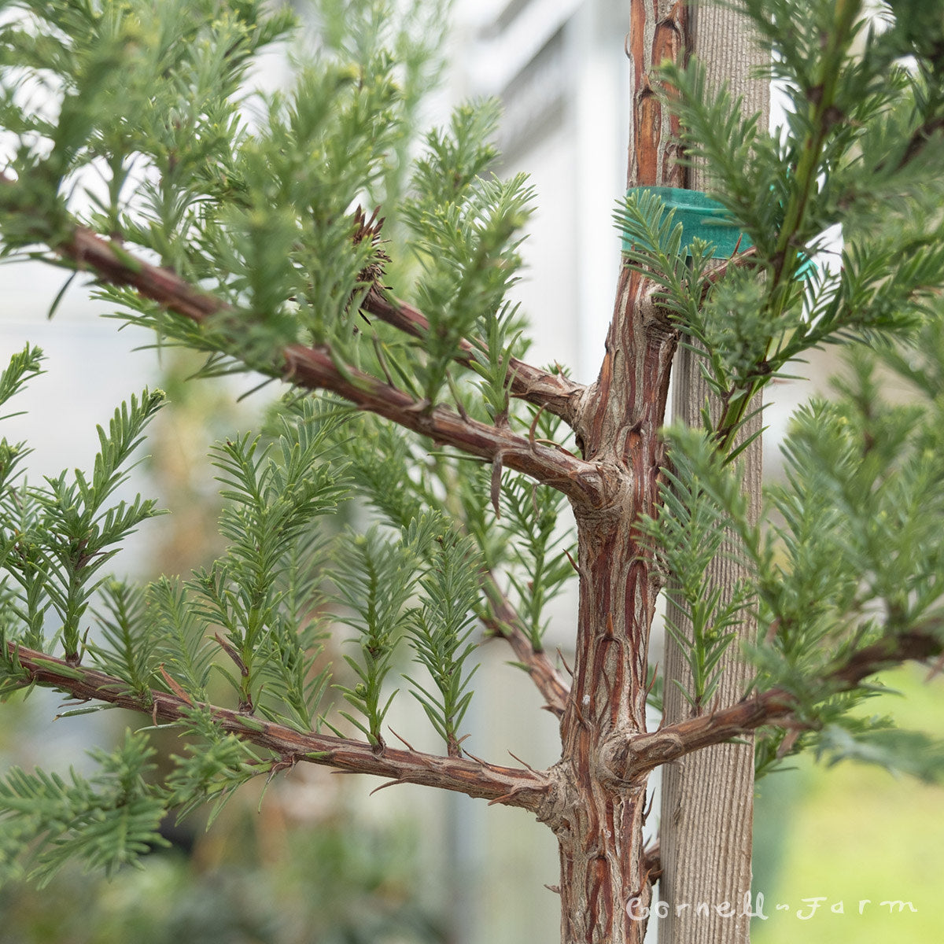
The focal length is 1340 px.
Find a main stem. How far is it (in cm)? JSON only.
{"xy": [621, 555], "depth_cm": 39.5}
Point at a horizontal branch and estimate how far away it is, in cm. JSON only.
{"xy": [349, 377], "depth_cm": 32.7}
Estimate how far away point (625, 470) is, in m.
0.389
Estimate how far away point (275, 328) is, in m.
0.301
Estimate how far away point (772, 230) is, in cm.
33.2
